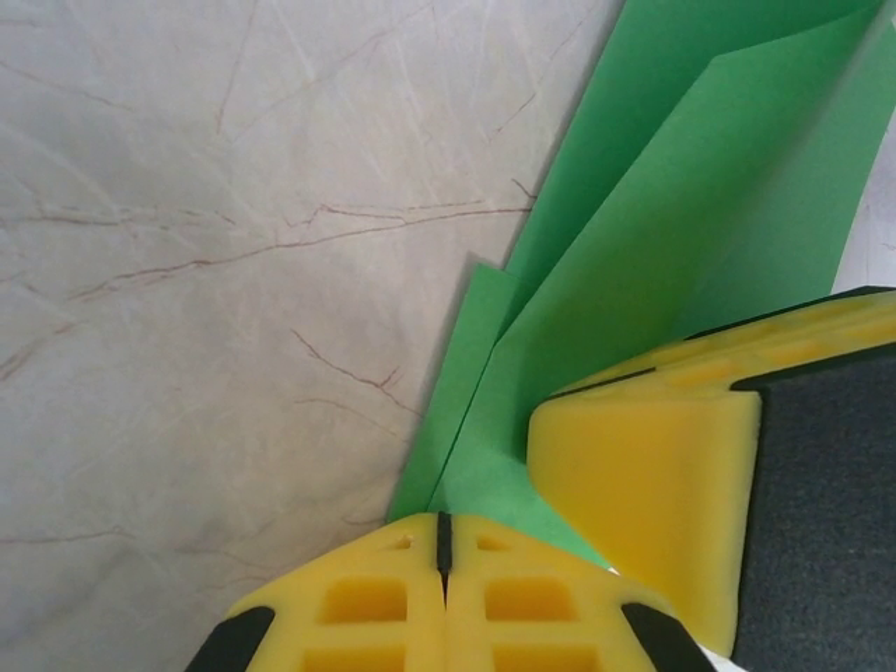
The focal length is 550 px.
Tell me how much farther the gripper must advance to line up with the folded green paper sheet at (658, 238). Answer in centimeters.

around 3.5 cm

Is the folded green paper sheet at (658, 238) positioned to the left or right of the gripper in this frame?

right

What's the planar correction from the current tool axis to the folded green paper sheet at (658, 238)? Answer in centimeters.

4.1 cm to the right; 4.3 cm up

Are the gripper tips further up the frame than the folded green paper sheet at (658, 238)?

no

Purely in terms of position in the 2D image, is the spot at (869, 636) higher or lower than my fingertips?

lower

